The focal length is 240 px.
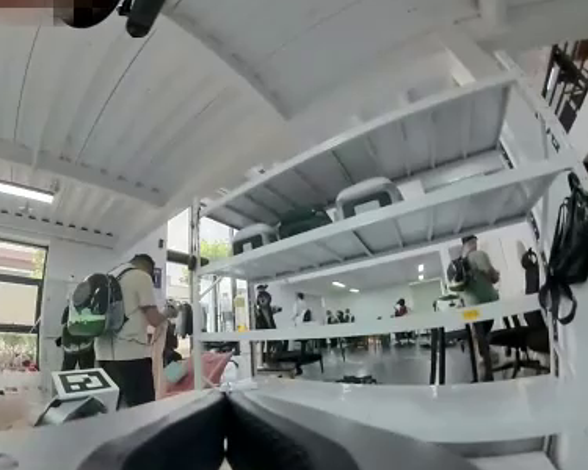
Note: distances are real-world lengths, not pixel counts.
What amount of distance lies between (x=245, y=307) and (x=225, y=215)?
76.3 centimetres

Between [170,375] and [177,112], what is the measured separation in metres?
2.567

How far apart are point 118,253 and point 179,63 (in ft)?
13.232

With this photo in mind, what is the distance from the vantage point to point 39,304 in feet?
8.497

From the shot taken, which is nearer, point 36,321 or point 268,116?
point 268,116

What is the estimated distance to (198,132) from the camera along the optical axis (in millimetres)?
2341

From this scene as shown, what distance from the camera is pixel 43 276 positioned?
9.068 ft

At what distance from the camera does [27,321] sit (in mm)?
2301

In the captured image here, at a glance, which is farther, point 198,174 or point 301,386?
point 198,174

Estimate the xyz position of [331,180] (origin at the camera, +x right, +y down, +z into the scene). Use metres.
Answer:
(0.249, -0.352, 1.600)

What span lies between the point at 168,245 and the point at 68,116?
4.140m

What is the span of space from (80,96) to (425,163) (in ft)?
9.108

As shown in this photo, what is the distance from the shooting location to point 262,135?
2353 millimetres

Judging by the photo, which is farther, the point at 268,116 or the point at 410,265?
the point at 410,265

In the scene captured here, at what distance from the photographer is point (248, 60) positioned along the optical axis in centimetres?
176.4

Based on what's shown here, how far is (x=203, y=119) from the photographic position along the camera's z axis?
7.272 feet

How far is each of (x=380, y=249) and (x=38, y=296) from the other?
5.321 m

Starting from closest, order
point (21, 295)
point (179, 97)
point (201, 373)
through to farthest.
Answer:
point (201, 373) → point (179, 97) → point (21, 295)

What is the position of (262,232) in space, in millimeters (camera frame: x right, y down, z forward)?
(-203, -18, 1560)

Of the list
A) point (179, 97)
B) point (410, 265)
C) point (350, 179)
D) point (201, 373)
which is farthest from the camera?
point (410, 265)

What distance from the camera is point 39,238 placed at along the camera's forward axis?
9.058ft

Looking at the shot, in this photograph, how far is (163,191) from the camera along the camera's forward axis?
10.300 feet

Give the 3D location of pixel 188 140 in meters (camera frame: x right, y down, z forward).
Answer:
(-1.103, -1.092, 2.407)
